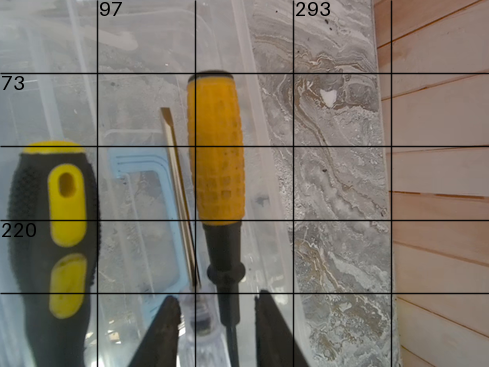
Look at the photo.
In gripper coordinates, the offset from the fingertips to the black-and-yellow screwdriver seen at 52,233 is 4.5 cm left, 3.5 cm up and 0.2 cm back.
